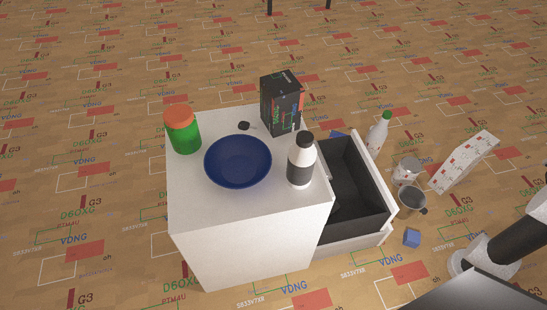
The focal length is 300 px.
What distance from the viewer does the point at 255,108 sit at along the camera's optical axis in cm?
73.1

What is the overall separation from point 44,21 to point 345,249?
203.4cm

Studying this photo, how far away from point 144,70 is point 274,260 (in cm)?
117.3

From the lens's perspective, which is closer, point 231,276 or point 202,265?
point 202,265

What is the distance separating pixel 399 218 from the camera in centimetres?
101.7

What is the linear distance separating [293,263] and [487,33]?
183.4 centimetres

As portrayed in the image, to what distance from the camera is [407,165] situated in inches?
40.31

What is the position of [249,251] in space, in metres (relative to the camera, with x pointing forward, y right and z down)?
(0.684, -0.055, 0.221)

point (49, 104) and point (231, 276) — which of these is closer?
point (231, 276)

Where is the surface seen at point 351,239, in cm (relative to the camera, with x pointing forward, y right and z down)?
(85.6, 22.3, 24.1)

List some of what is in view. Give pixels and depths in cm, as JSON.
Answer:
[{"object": "can", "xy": [406, 172], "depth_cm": 101.7}, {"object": "bottle", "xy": [300, 161], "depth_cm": 52.0}, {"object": "bowl", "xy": [237, 161], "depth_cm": 62.6}, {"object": "jar", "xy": [182, 128], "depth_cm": 57.5}]

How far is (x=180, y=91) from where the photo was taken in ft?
4.550

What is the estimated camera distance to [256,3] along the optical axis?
6.274 ft

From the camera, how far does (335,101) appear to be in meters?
1.373

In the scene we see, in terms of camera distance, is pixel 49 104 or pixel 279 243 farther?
pixel 49 104

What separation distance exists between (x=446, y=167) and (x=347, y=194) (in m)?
0.380

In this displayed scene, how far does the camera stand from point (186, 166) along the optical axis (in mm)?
621

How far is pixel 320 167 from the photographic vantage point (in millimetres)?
640
